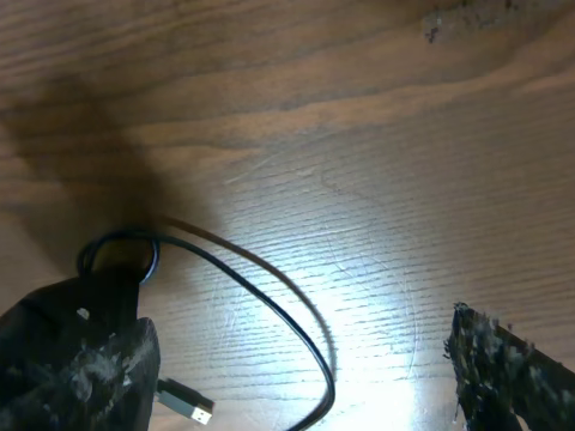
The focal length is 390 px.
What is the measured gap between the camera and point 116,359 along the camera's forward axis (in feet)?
0.249

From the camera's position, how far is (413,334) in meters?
0.249

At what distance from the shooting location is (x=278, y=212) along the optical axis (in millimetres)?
240

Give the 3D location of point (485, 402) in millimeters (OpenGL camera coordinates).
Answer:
(42, -39, -80)

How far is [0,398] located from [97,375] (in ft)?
0.425

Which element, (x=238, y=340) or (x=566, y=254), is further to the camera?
(x=238, y=340)

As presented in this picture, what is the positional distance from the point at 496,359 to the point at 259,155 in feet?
0.597

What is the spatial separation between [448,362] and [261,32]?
233 mm

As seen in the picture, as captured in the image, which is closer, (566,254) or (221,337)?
(566,254)

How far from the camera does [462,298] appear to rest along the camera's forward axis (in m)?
0.237

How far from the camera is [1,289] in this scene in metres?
0.287

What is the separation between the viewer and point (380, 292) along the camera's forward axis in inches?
9.62

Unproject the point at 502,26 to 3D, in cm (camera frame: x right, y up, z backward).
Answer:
(11.1, 9.7, -19.7)

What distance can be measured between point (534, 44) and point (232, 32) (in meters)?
0.160

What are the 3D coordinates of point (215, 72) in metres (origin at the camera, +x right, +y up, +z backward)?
(-0.042, 0.083, -0.224)

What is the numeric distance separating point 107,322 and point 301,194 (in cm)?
12.8

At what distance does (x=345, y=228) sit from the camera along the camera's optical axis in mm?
237

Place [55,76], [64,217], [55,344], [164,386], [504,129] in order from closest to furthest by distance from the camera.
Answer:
[55,344], [504,129], [55,76], [64,217], [164,386]

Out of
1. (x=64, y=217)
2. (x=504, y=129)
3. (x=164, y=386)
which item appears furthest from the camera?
(x=164, y=386)

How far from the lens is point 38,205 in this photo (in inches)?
10.38

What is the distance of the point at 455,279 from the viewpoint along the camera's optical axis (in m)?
0.235

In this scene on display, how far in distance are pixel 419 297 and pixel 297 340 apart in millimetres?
85

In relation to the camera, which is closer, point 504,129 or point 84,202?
point 504,129
